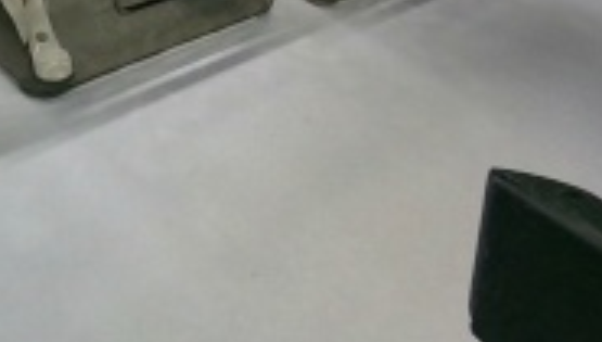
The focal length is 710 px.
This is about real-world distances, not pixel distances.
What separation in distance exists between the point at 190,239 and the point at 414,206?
9.5cm

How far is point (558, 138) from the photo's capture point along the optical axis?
1.169 feet

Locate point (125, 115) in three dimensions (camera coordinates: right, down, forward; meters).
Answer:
(-0.070, -0.022, 0.275)

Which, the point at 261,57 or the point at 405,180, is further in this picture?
the point at 261,57

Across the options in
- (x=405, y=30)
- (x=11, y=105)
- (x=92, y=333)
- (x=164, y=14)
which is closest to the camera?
(x=92, y=333)

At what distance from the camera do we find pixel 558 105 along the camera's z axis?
37.9 cm

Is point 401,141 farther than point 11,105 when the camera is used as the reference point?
Yes

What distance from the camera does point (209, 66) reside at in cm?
31.7

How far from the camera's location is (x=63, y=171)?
243 millimetres

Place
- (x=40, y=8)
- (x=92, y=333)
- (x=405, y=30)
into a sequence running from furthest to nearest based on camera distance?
1. (x=405, y=30)
2. (x=40, y=8)
3. (x=92, y=333)

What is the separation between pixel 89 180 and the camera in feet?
0.798

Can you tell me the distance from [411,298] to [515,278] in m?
0.158

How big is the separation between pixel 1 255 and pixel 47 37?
0.086 metres

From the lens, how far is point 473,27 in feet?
1.373

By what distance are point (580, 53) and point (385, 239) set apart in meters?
0.223

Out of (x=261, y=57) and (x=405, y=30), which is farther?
(x=405, y=30)

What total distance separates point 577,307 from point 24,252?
0.171 metres

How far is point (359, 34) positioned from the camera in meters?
0.377

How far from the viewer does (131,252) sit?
22.6 cm

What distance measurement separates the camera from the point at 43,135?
253 millimetres

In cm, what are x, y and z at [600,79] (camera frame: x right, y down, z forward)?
(15.5, -4.9, 41.3)

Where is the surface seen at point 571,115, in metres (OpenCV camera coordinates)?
(0.129, -0.027, 0.377)
